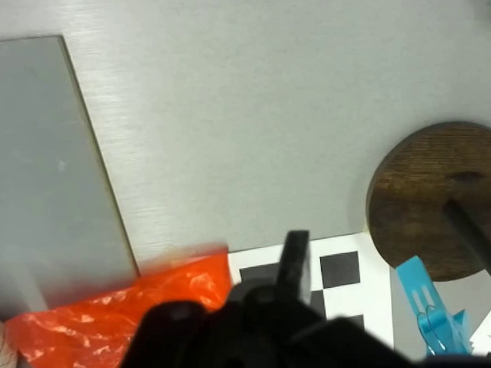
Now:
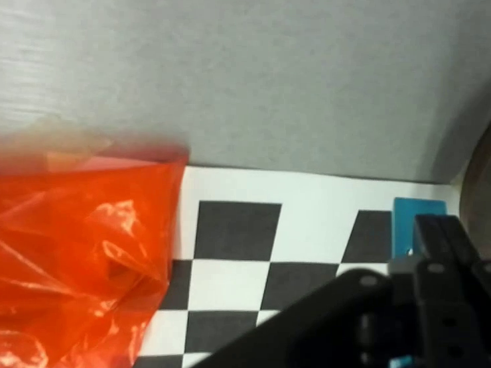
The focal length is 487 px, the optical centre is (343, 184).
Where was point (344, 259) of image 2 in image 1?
[324, 286]
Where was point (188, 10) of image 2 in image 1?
[210, 188]
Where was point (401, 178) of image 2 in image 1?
[334, 234]
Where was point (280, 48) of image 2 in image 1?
[251, 192]
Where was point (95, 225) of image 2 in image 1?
[194, 288]
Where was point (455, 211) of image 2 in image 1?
[371, 245]
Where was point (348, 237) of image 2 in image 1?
[320, 272]
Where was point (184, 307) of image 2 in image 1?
hidden
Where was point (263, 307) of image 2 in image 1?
hidden
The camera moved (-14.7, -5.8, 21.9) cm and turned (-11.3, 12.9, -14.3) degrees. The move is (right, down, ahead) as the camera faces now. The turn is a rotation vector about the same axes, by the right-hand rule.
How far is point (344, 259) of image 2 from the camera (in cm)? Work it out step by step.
In image 1: (324, 286)
Lens distortion: small
With the camera's turn undone = (324, 286) rotated by (11.3, -12.9, 14.3) degrees = (200, 169)
Disparity in x = 200 - 344 = -144 px
Pixels from centre = 200 - 343 = -143 px
Depth = (focal length * move right - pixels from centre * move ahead) / disparity = (487 * (-14.7) - (-143) * 21.9) / (-144) = (-7158.9 - (-3131.7)) / (-144) = -4027.2 / (-144) = 28.0 cm
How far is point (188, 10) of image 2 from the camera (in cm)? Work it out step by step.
In image 1: (210, 188)
Lens distortion: small
With the camera's turn undone = (210, 188) rotated by (11.3, -12.9, 14.3) degrees = (94, 35)
Disparity in x = 94 - 188 = -94 px
Pixels from centre = 94 - 343 = -249 px
Depth = (focal length * move right - pixels from centre * move ahead) / disparity = (487 * (-14.7) - (-249) * 21.9) / (-94) = (-7158.9 - (-5453.1)) / (-94) = -1705.8 / (-94) = 18.1 cm
